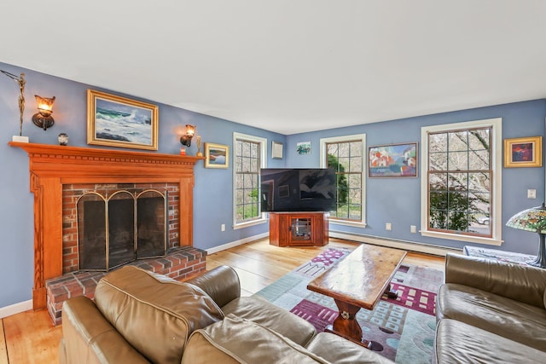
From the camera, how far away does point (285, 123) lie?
442cm

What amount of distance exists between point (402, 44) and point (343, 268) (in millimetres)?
1977

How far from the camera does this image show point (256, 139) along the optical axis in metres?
4.77

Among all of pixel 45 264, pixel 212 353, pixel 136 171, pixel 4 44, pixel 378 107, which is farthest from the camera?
pixel 378 107

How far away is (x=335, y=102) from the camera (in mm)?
3277

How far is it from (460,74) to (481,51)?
46 cm

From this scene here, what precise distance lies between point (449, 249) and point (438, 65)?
290 centimetres

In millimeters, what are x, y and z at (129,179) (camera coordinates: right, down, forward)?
(-1768, -31, 2855)

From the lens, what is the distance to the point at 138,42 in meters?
1.85

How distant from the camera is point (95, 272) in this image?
2484 mm

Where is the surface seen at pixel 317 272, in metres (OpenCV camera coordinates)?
(0.60, 1.22, 3.13)

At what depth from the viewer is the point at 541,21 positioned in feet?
5.23

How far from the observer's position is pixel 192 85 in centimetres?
268

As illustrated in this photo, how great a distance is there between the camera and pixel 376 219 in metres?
4.36

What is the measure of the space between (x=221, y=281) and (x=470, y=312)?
160 cm

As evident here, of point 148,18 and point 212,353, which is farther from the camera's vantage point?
point 148,18

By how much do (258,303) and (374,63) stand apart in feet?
7.46

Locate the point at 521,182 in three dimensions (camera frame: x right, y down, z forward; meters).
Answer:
(3.42, 0.00, 3.19)

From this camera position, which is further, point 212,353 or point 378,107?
point 378,107

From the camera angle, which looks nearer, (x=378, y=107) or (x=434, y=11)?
(x=434, y=11)

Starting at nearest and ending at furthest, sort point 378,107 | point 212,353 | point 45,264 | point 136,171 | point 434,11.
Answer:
point 212,353
point 434,11
point 45,264
point 136,171
point 378,107

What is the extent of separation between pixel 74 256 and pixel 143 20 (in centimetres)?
244

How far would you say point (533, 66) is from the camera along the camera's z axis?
2.22 metres
